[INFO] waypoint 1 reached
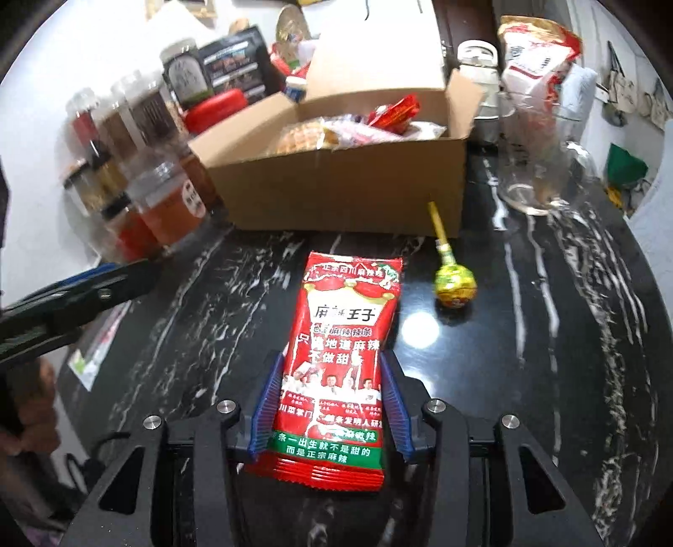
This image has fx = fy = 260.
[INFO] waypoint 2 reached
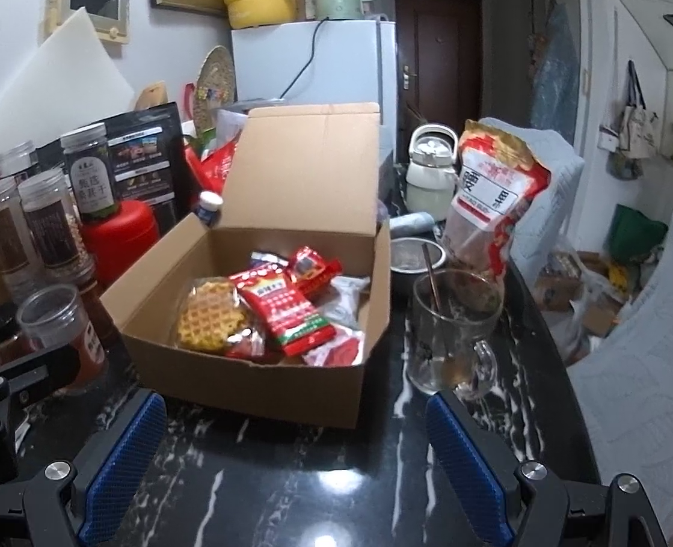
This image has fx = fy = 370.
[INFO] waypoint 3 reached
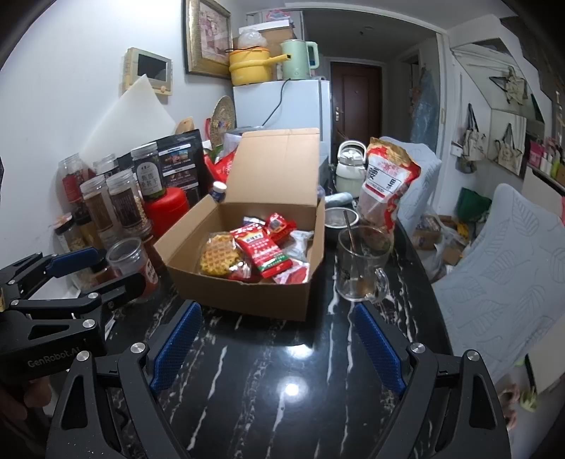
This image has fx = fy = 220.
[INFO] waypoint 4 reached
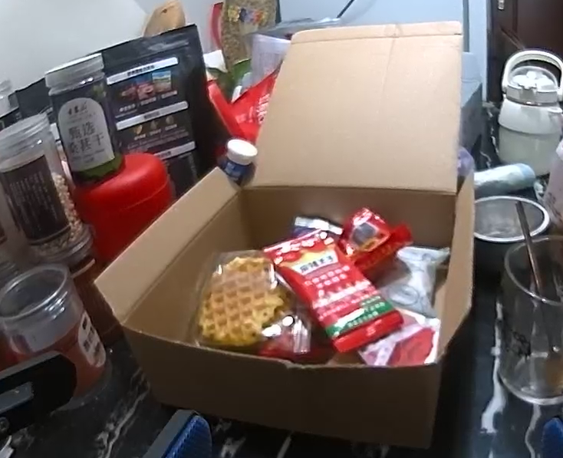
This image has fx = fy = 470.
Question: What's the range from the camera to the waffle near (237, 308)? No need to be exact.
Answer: 40 cm

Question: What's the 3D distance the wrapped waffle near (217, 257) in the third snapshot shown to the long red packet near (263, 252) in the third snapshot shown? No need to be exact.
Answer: 10 cm

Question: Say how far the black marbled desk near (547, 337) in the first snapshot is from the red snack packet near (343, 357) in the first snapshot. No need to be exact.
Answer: 14 cm

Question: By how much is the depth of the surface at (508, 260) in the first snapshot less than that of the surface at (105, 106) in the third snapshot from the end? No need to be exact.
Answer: 38 cm

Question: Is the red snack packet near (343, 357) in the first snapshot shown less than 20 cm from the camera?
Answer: Yes

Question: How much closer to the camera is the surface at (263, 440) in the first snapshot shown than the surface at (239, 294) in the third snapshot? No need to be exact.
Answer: 24 cm

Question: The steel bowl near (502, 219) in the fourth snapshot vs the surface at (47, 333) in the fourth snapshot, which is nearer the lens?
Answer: The surface at (47, 333) in the fourth snapshot

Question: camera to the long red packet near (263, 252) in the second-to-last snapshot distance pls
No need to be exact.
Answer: 37 cm

